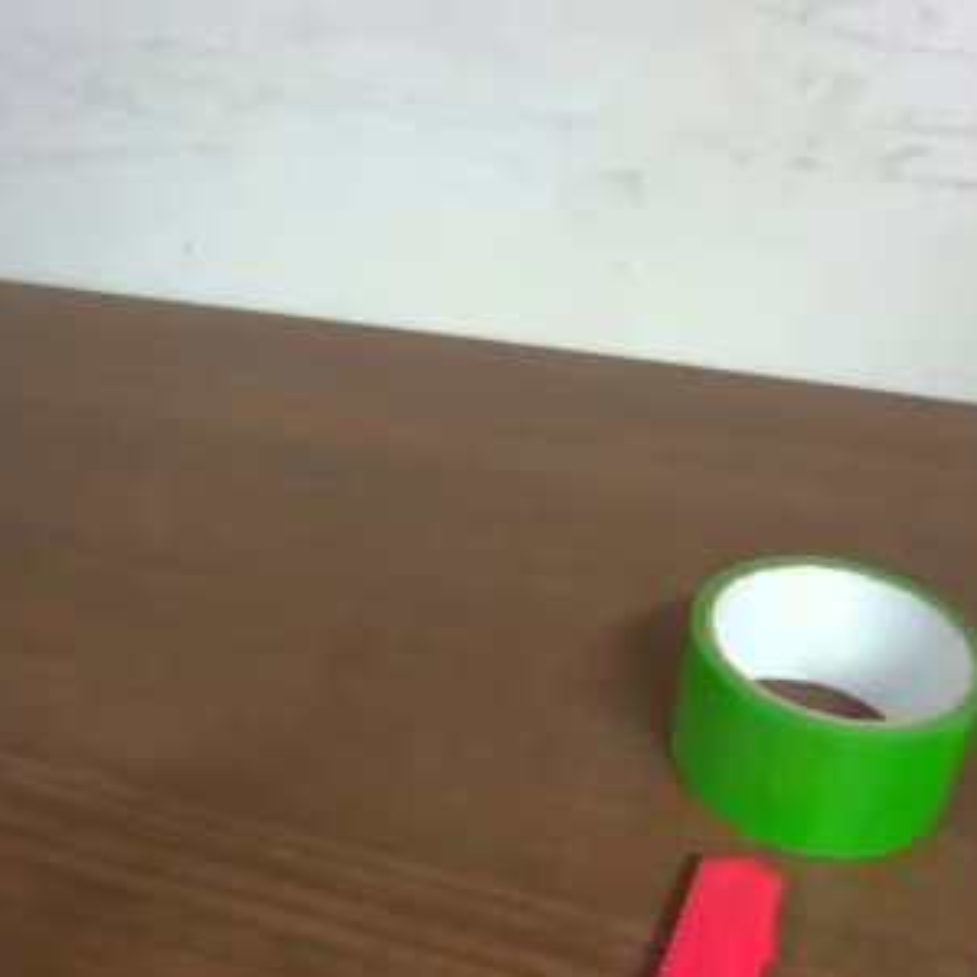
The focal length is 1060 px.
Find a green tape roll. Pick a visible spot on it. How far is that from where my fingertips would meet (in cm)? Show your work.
Where the fingertips would meet: at (482, 974), depth ~ 9.5 cm
Green tape roll: at (825, 782), depth ~ 30.2 cm
Ahead = object depth - fingertip depth = 30.2 - 9.5 = 20.7 cm
Right of the fingertips ~ 9.7 cm
Down from the fingertips ~ 2.1 cm
Distance = sqrt(ahead**2 + right**2 + down**2) = sqrt(20.7**2 + 9.7**2 + 2.1**2) = 23.0 cm
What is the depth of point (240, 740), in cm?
35.1
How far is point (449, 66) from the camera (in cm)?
55.5
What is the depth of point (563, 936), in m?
0.292
